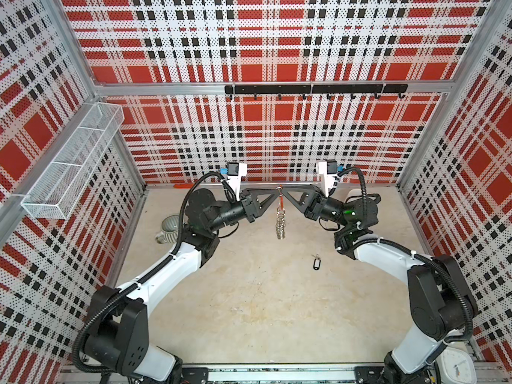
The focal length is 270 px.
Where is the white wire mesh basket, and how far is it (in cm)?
(77, 158), 79.0 cm
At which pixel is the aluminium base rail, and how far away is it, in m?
(458, 381), 0.720 m
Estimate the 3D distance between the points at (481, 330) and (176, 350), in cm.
92.0
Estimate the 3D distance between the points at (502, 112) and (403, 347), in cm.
69.1
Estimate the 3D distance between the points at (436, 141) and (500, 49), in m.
0.335
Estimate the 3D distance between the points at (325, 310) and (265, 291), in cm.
20.1
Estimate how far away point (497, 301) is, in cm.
77.8
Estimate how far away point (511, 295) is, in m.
0.734
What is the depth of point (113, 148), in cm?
107.8
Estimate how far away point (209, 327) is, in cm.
85.0
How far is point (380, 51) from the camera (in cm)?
85.2
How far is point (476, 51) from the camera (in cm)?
82.2
